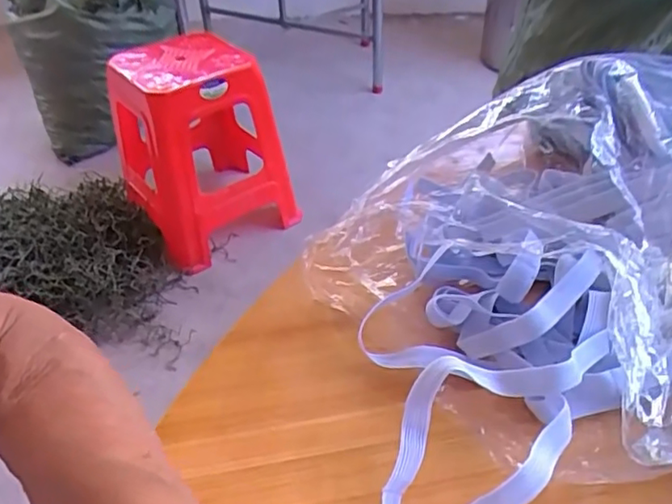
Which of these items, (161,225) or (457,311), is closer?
(457,311)

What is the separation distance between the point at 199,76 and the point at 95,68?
0.641 metres

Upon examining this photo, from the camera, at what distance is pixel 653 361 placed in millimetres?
215

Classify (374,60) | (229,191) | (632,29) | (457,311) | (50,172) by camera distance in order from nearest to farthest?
(457,311)
(632,29)
(229,191)
(50,172)
(374,60)

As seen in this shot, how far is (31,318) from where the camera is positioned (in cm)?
29.0

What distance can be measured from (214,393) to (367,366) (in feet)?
0.269

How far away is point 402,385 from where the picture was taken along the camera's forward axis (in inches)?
12.16

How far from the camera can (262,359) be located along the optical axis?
13.10 inches

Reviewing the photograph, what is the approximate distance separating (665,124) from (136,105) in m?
1.312

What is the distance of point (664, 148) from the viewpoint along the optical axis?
12.13 inches

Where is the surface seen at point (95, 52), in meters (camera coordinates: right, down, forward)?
(-0.738, -0.614, 1.842)

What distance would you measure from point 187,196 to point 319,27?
1.051 meters

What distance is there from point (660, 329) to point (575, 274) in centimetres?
8.2

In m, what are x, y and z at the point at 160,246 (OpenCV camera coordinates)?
(-0.450, -0.013, 1.538)

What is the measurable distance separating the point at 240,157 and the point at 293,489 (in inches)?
64.58

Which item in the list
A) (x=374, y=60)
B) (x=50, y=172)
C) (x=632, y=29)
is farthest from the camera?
(x=374, y=60)

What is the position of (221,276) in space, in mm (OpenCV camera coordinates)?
(-297, 64, 1558)

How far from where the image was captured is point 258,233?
64.01 inches

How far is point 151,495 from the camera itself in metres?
0.201

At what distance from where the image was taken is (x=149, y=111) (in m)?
1.380

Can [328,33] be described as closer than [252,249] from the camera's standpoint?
No

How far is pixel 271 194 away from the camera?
1.669 meters

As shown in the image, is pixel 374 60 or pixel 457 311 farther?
pixel 374 60
